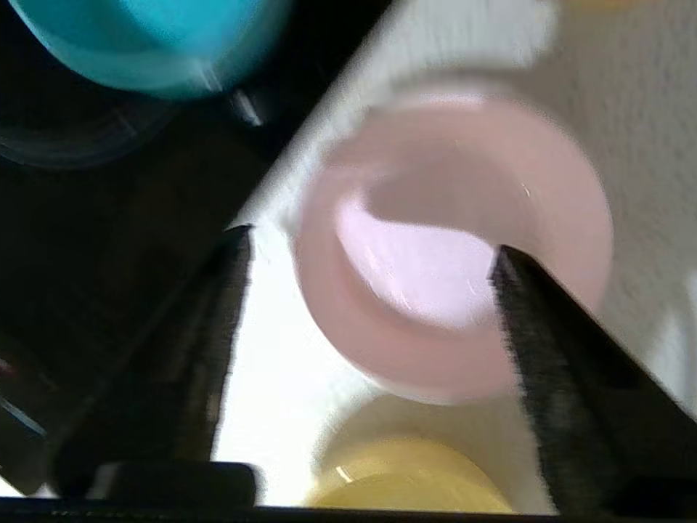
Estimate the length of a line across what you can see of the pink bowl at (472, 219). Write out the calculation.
Real span: about 13.2 cm
Edges: (338, 350), (563, 131)
Span in the image = sqrt((563 - 338)^2 + (350 - 131)^2) = 314 px
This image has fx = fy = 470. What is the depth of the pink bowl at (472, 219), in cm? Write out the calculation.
Depth = focal length * real span / span in the image = 470 * 13.2 / 314 = 19.8 cm
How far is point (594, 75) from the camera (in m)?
0.19
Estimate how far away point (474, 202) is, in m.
0.21
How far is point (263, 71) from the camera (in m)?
0.21
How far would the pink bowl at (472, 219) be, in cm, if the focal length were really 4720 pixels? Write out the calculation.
Depth = focal length * real span / span in the image = 4720 * 13.2 / 314 = 198.4 cm
